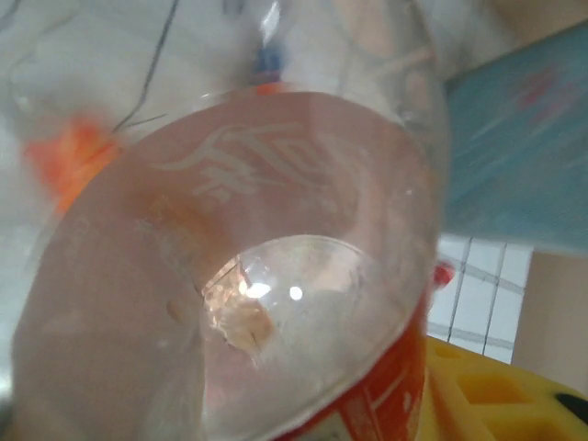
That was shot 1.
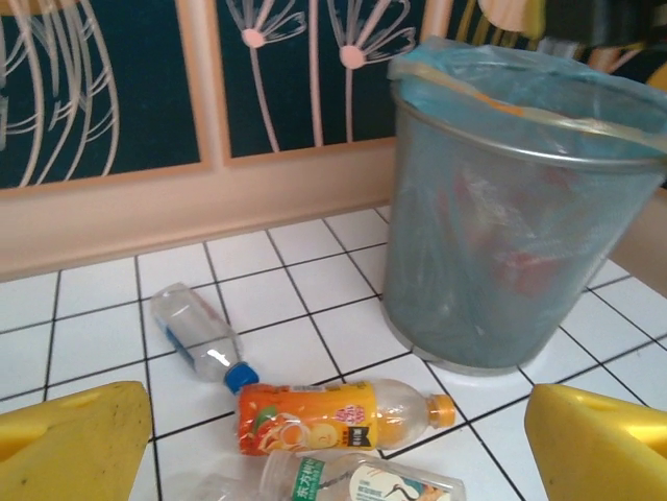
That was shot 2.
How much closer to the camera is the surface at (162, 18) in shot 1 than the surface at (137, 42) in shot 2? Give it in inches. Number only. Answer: 6.5
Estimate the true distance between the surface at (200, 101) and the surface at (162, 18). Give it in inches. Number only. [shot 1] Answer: 3.0
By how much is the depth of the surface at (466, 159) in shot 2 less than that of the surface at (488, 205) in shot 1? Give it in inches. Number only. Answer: 2.2
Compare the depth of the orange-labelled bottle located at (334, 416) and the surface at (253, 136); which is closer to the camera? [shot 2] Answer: orange-labelled bottle located at (334, 416)
